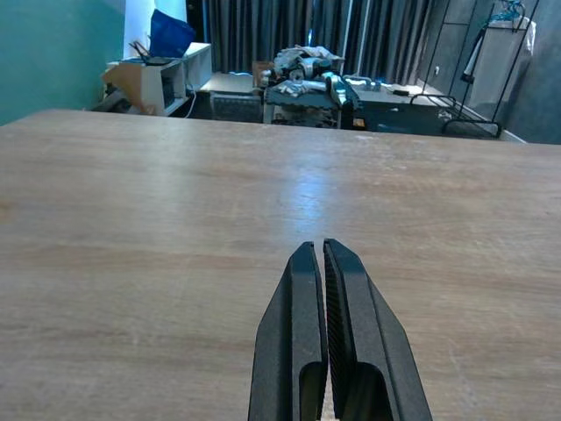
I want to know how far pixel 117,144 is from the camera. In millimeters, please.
approx. 500 mm
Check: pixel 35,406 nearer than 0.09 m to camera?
no
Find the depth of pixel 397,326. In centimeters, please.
approx. 7.5 cm
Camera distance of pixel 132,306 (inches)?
approx. 9.4 in
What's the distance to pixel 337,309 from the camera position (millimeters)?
approx. 79 mm
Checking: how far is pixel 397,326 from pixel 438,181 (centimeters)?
approx. 42.9 cm
